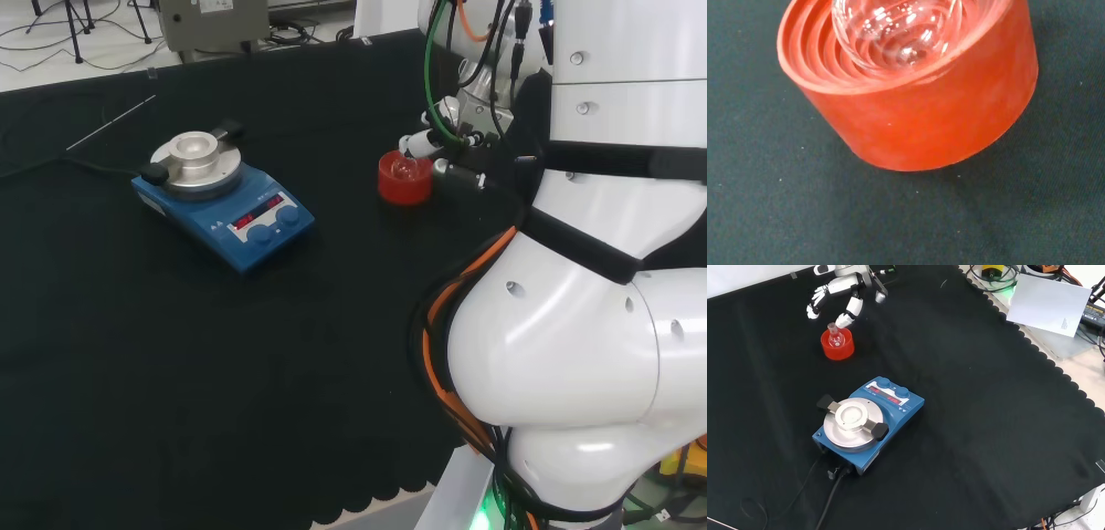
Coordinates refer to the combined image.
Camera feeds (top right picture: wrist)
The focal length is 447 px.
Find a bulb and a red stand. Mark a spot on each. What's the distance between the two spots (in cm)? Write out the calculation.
Bulb: pixel (896, 13), depth: about 16.0 cm
Red stand: pixel (942, 116), depth: about 15.2 cm
Offset in the image plane: about 4.0 cm
Depth offset = 16.0 - 15.2 = 0.8 cm
Distance = sqrt(offset in the image plane^2 + depth offset^2) = sqrt(4.0^2 + 0.8^2) = 4.1 cm
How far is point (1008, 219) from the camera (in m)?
0.15
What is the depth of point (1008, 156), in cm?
16.6
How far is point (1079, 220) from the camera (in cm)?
14.4
